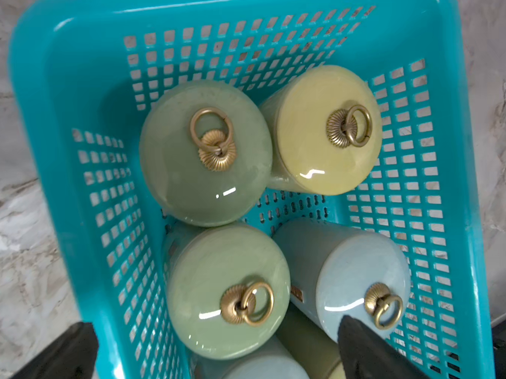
* **fingertips → the yellow canister at 321,115 (mm):** 130
* **gripper advance to level with the pale green tea canister at 225,266 (mm):** 50
* **TCP lateral offset to the pale green tea canister at 225,266 (mm; positive means left):** -4
* **the turquoise basket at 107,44 sideways distance from gripper (mm; positive means left):** 55
* **the turquoise basket height off gripper centerline, wrist view (mm; count down as positive):** -91
